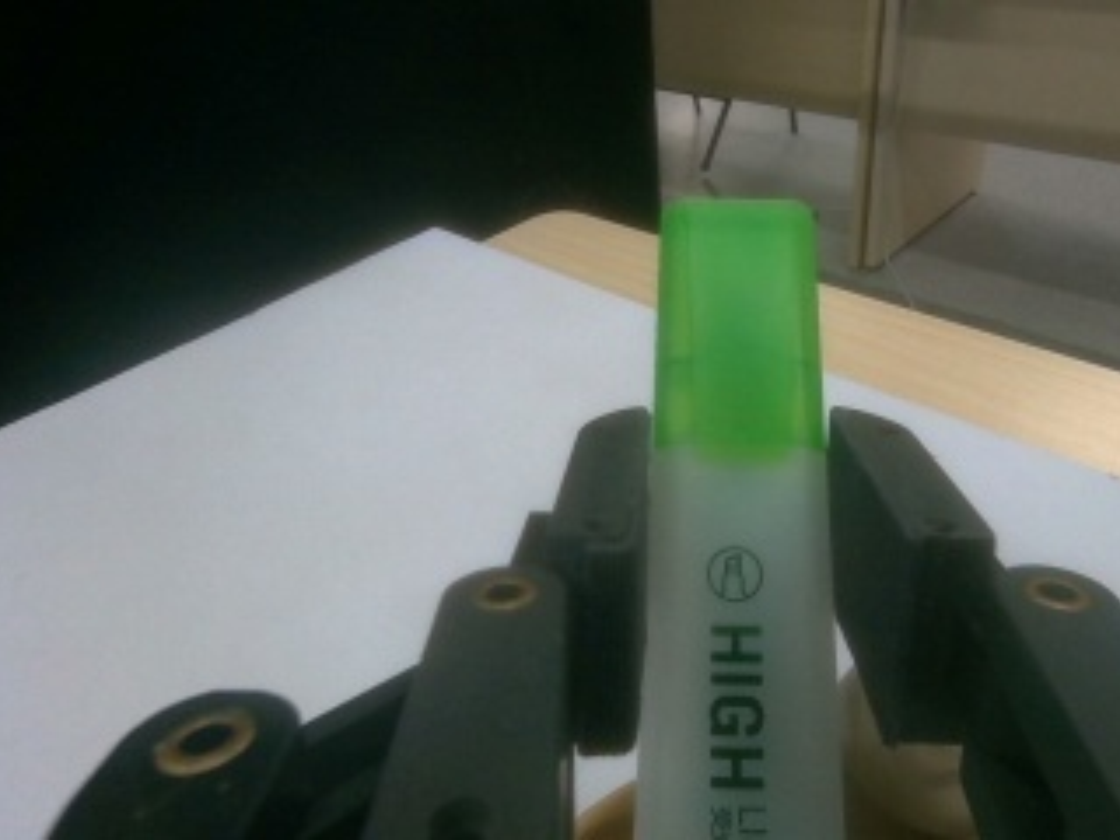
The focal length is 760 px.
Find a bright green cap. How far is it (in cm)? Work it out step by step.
Pixel: (736, 306)
Edges: (659, 329), (817, 329)
Apparent size = 817 − 659 = 158 px
Actual size ≈ 1.9 cm
Depth = focal length × actual size ÷ apparent size = 760 × 1.9 ÷ 158 = 9.1 cm
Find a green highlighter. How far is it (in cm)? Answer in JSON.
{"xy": [740, 754], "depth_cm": 7.4}
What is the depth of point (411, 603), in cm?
24.4
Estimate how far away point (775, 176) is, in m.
2.144
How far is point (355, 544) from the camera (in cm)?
26.6
